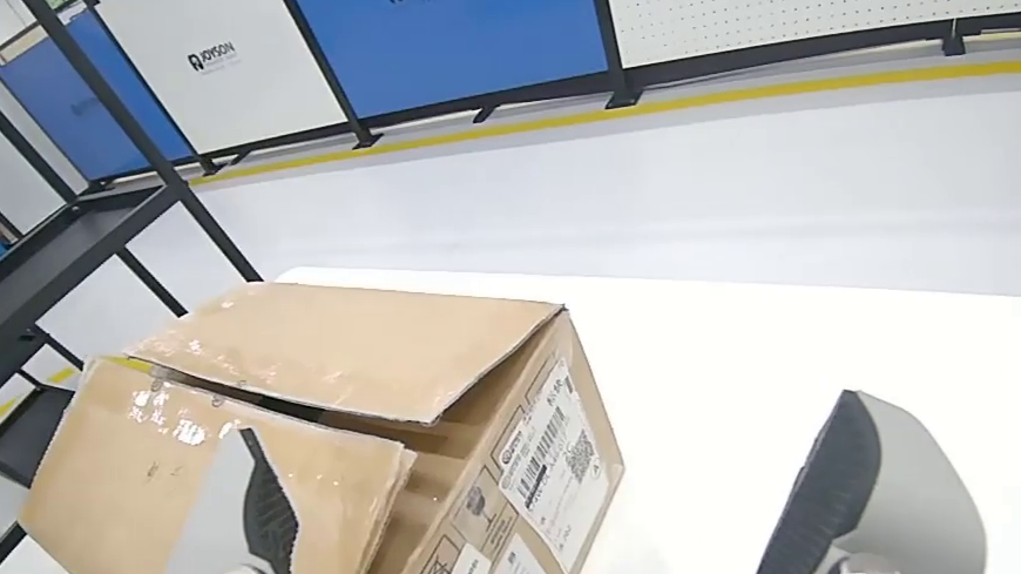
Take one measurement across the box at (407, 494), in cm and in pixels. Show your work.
Physical size: about 34.3 cm
Edge pixels: (106, 359), (578, 571)
Size in pixels = sqrt((578 - 106)^2 + (571 - 359)^2) = 517 px
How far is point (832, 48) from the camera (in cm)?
204.4
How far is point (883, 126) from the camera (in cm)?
173.8
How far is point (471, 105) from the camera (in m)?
2.744
